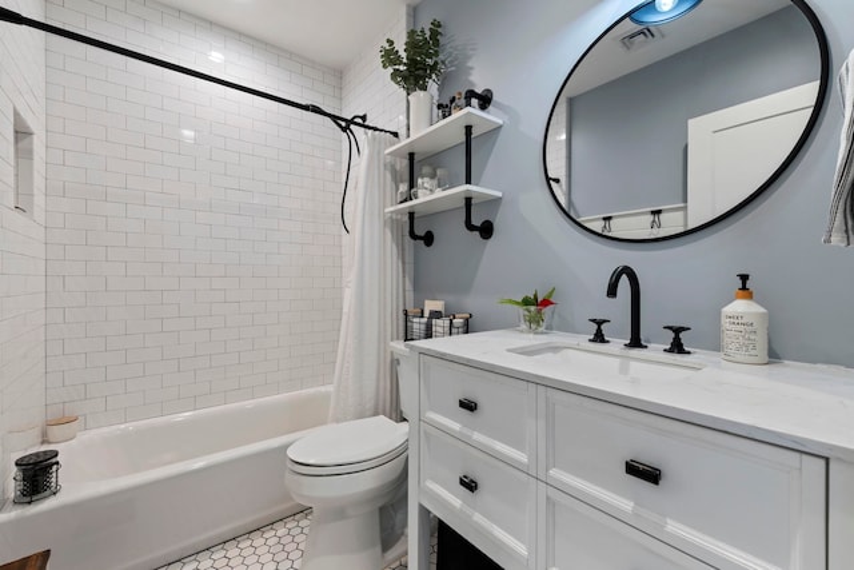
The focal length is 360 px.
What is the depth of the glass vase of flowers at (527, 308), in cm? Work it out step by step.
Endpoints: (500, 303), (556, 303)
Real size ≈ 21.7 cm
Size in pixels = 556 - 500 = 56 px
Distance = focal length · real size / size in pixels = 360 · 21.7 / 56 = 139.5 cm
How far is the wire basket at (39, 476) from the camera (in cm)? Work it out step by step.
Endpoints: (36, 451), (36, 501)
Real size ≈ 18.5 cm
Size in pixels = 501 - 451 = 50 px
Distance = focal length · real size / size in pixels = 360 · 18.5 / 50 = 133.2 cm
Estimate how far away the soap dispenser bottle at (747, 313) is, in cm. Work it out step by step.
Endpoints: (745, 272), (744, 364)
Real size ≈ 22.1 cm
Size in pixels = √((745 - 744)² + (364 - 272)²) = 92 px
Distance = focal length · real size / size in pixels = 360 · 22.1 / 92 = 86.5 cm
